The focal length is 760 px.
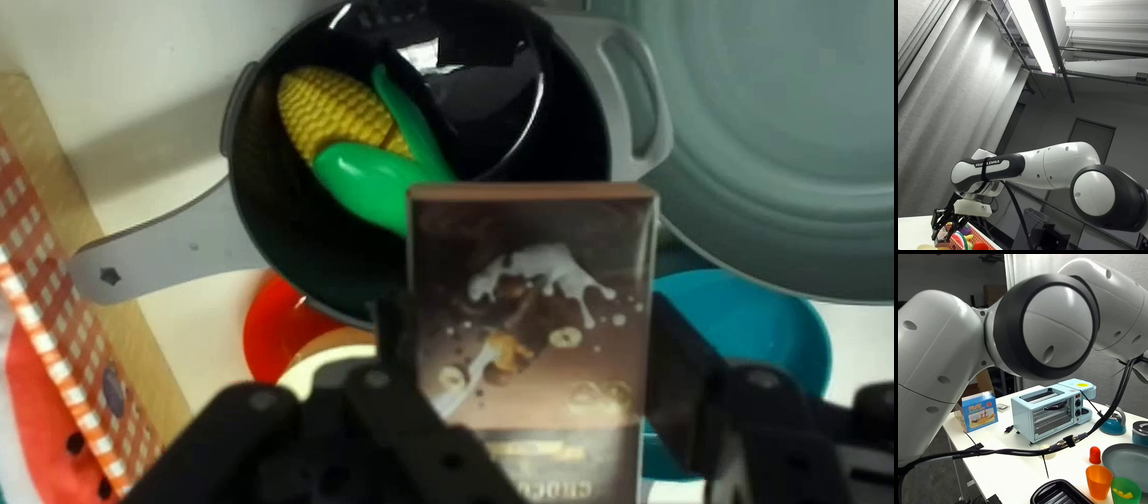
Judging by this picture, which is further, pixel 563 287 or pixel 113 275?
pixel 113 275

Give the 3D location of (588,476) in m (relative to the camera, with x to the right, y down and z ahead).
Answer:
(0.029, 0.046, 0.159)

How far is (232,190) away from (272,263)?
28 mm

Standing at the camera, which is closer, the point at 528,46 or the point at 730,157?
the point at 528,46

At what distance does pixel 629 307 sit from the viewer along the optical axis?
0.501 ft

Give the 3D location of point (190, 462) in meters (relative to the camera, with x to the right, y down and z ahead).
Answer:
(-0.035, 0.029, 0.101)

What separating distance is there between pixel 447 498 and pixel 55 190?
239 millimetres

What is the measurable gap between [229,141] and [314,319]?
0.13 m

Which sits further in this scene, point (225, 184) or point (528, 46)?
point (528, 46)

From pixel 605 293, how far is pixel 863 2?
212 mm

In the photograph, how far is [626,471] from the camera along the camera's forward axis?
0.522 feet

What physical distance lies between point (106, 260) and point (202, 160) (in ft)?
0.23

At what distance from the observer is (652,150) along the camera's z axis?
227mm

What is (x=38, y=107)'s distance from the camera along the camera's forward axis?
0.932 feet

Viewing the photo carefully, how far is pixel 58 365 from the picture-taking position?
230 mm

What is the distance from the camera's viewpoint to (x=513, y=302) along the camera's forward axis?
0.15m

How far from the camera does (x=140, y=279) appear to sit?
25.6 centimetres

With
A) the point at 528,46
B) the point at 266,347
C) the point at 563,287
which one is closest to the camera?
the point at 563,287

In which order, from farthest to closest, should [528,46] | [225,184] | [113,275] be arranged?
[528,46] > [113,275] > [225,184]

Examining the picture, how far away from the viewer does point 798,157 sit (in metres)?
0.32

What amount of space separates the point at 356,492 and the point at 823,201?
0.885ft

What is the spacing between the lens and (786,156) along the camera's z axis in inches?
12.47

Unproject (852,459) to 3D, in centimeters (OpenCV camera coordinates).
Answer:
(6.0, 3.1, 12.1)
